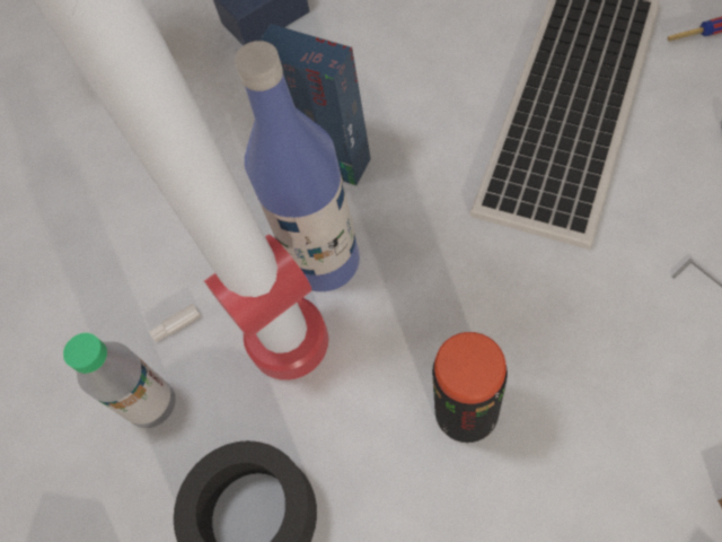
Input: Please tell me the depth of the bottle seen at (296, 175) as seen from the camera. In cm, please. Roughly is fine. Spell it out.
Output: fifty-eight centimetres
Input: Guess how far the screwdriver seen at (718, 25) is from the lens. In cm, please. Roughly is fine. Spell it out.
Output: eighty-three centimetres
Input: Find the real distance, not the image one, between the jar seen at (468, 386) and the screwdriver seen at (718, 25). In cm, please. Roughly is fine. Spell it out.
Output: fifty-eight centimetres
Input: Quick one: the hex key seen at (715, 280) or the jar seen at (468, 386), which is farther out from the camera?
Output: the hex key
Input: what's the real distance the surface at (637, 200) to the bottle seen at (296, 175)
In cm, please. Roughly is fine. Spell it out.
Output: thirty-nine centimetres
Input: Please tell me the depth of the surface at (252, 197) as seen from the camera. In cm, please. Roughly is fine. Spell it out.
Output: eighty-two centimetres
